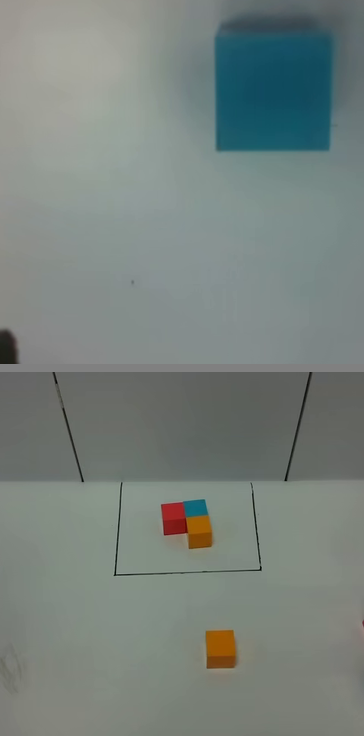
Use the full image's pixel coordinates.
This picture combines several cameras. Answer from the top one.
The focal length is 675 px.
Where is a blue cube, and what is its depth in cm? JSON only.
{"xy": [274, 87], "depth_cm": 23.0}
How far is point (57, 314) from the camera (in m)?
0.303
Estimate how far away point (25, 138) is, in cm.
27.9
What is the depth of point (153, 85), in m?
0.271
